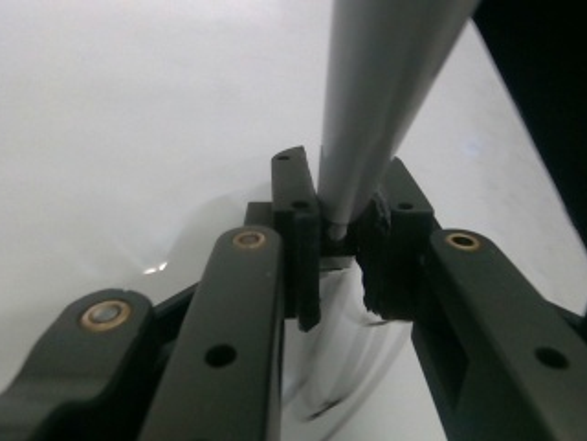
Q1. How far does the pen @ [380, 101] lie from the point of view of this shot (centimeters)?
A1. About 5.1 centimeters.

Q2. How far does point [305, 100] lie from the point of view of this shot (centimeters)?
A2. About 14.2 centimeters.

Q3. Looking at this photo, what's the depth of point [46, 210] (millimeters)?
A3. About 89 millimeters.

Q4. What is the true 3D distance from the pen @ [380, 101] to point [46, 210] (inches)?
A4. About 3.0 inches.

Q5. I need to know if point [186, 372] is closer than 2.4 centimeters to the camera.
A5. Nope.

